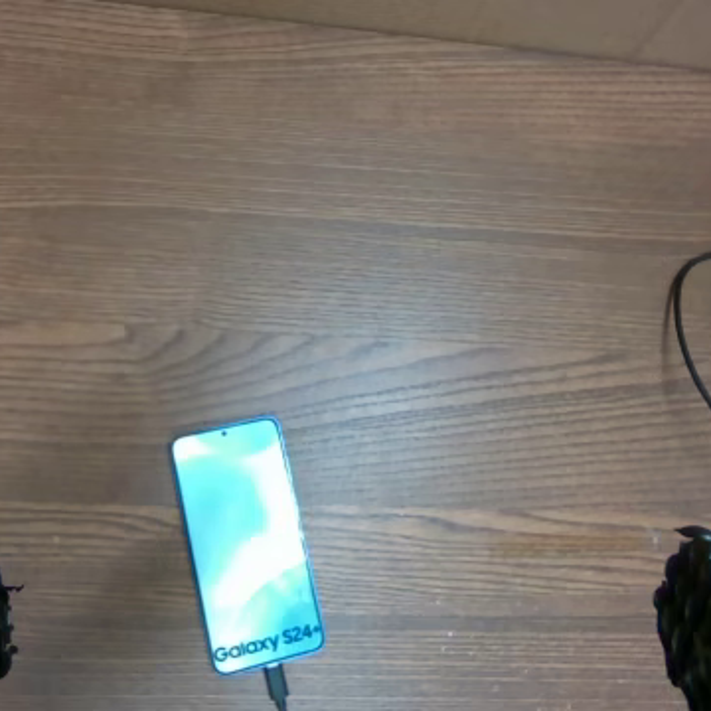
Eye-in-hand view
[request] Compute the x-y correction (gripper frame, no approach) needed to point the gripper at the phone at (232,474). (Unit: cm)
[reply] left 5.7 cm, down 19.0 cm
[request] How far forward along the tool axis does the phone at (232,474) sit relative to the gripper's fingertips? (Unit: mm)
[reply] 283 mm
